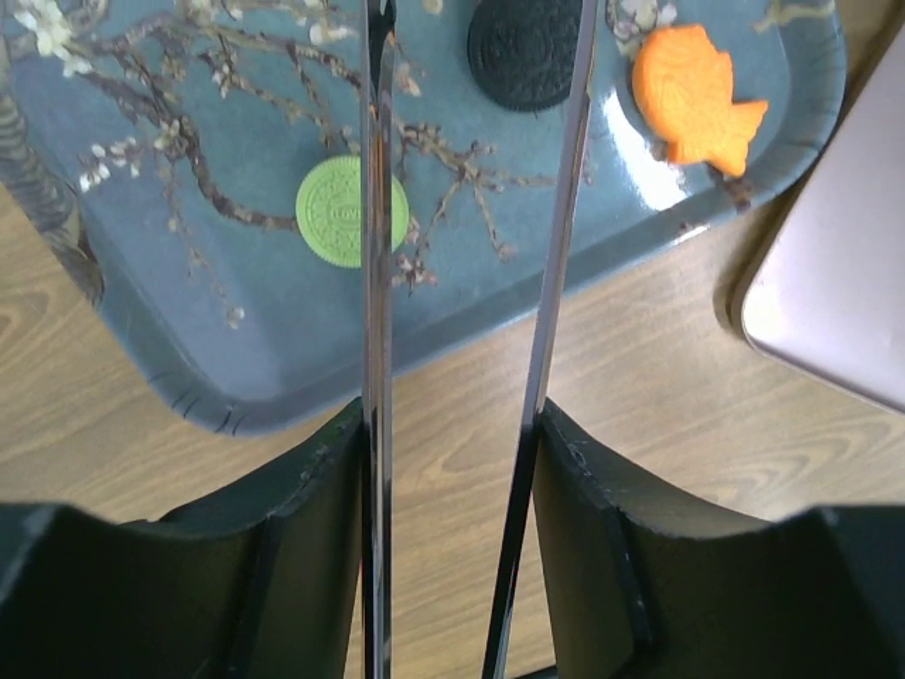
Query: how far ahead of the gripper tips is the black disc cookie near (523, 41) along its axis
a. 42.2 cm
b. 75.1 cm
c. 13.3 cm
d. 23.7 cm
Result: c
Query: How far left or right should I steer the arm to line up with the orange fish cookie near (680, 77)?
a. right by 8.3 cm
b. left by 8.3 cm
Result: a
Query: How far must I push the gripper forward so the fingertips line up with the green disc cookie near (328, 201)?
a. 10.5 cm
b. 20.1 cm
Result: a
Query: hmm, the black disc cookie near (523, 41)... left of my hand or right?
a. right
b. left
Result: a
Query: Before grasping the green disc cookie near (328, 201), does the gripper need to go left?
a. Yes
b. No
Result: a
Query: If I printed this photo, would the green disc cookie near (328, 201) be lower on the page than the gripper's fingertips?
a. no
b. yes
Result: a
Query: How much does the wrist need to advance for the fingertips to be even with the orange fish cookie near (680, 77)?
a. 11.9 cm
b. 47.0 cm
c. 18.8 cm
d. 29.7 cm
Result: a
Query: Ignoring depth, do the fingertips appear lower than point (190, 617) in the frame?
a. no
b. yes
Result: a
